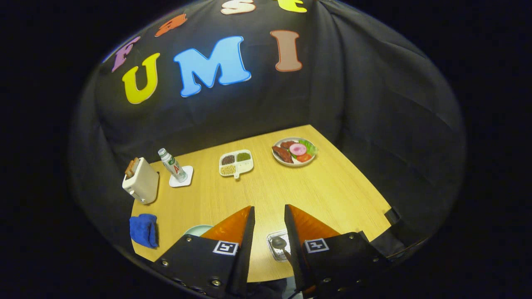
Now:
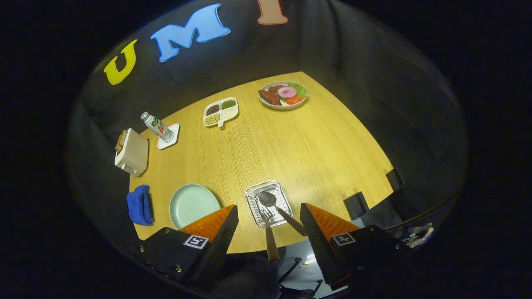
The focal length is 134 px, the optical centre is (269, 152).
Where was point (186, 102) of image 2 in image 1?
[201, 145]
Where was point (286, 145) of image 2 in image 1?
[298, 199]
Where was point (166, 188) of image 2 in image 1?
[176, 223]
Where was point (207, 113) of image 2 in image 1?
[222, 163]
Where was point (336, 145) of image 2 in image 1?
[341, 197]
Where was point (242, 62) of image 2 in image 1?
[258, 115]
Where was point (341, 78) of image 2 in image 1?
[346, 131]
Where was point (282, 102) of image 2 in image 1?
[293, 159]
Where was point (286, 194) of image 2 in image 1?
hidden
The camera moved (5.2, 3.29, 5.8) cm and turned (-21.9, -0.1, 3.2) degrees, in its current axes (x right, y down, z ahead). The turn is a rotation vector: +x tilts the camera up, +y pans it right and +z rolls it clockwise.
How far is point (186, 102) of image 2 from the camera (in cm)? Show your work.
Match in image 1: (201, 145)
Lens distortion: too large to triangulate
Depth ~ 55.4 cm
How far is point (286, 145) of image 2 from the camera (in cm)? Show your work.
Match in image 1: (298, 199)
Lens distortion: too large to triangulate
Depth ~ 40.1 cm
